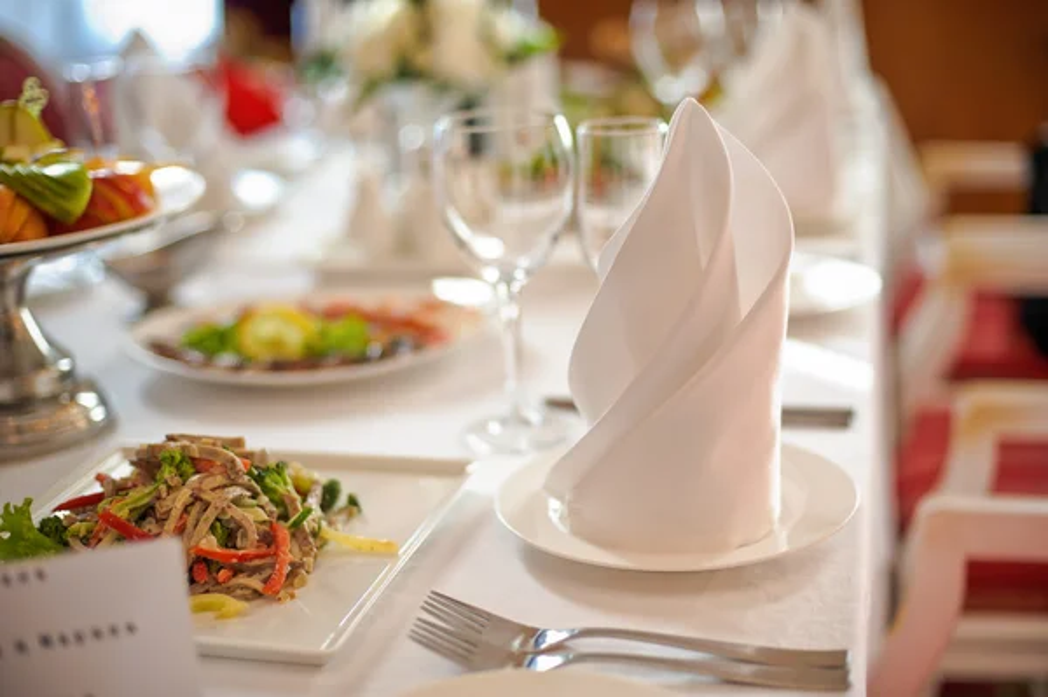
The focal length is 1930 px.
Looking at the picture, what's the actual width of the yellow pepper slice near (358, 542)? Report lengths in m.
0.007 metres
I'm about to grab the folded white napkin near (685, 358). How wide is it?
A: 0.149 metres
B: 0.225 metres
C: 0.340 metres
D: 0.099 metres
D
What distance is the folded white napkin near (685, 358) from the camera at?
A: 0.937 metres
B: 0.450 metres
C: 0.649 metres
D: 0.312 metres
A
